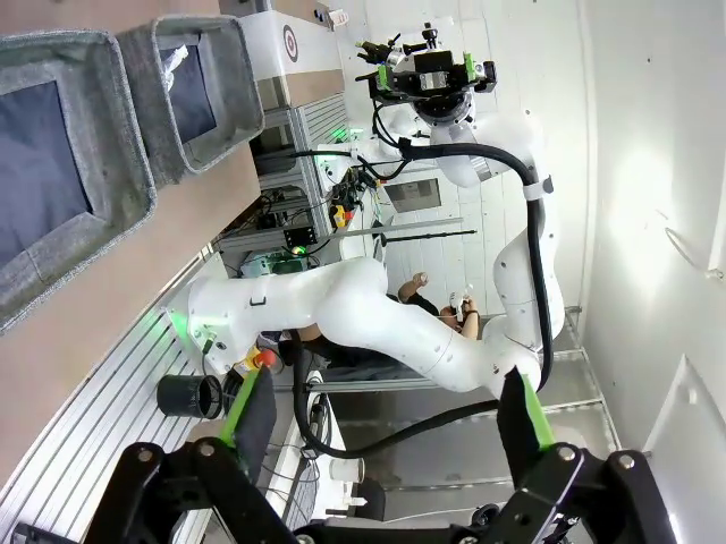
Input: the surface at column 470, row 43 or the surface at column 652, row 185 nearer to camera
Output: surface at column 652, row 185
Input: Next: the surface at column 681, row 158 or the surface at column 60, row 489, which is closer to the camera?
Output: surface at column 60, row 489
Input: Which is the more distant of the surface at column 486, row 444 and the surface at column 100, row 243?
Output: surface at column 486, row 444
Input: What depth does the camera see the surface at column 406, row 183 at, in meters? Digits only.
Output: 2.50
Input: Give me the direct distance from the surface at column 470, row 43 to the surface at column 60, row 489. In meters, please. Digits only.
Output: 3.32
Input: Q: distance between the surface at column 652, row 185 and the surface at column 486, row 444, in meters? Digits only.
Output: 2.16
